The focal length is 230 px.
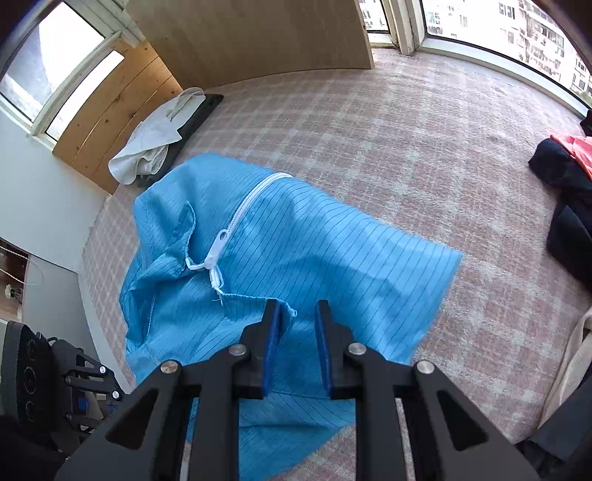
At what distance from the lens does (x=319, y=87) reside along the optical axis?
0.261 meters

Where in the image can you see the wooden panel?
(258, 44)

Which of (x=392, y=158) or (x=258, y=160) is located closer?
(x=392, y=158)

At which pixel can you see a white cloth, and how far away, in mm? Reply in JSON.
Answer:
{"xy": [155, 140], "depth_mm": 318}

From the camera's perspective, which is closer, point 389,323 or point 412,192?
point 389,323

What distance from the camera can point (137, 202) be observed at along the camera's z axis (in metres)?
0.228

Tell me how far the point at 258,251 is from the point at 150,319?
15.7cm

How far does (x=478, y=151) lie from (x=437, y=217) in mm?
90

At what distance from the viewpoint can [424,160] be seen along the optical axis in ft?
0.548

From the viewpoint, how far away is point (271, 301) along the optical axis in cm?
11.3

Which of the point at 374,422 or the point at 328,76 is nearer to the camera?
the point at 374,422

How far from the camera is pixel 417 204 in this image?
159mm

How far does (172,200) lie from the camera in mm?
214

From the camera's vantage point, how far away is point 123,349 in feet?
0.850

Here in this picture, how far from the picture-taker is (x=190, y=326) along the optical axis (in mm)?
165

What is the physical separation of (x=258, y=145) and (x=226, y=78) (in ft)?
1.004

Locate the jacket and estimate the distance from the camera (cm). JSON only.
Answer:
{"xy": [315, 241], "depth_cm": 12.6}

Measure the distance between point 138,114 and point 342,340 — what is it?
737 millimetres

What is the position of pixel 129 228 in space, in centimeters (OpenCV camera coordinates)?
(-33.0, -3.6, 35.9)

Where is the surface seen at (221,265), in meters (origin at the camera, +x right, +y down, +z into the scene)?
(-0.053, 0.014, 0.156)
